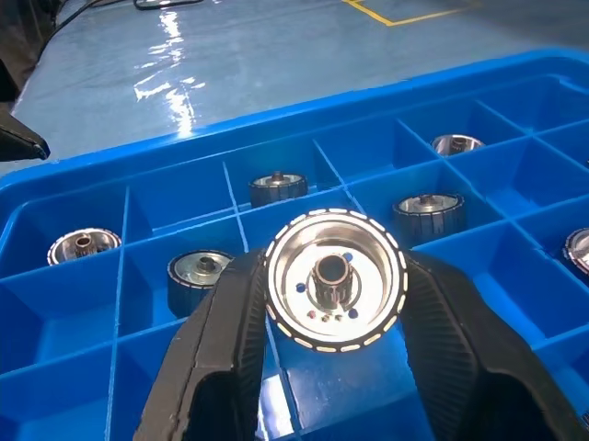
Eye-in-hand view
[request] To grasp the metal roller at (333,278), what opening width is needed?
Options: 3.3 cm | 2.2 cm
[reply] 3.3 cm
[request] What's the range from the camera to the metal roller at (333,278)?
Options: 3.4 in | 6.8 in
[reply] 3.4 in
